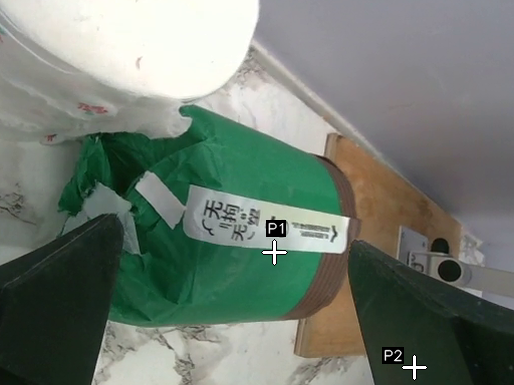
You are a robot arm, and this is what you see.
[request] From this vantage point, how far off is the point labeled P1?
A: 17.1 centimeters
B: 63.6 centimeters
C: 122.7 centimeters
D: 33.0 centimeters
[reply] A
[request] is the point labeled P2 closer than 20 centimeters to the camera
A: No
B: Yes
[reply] B
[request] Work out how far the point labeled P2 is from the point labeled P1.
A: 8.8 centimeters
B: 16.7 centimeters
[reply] A
